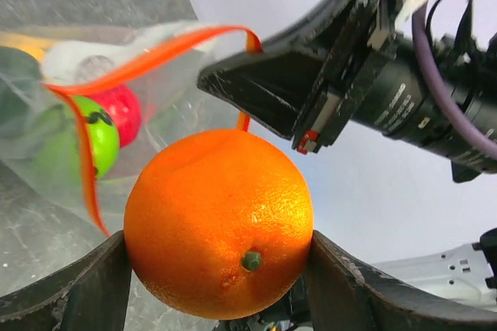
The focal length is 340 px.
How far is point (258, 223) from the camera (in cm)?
11.1
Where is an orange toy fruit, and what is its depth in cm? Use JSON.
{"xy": [220, 215], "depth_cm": 10.9}
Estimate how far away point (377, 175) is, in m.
0.72
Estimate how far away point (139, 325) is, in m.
0.39
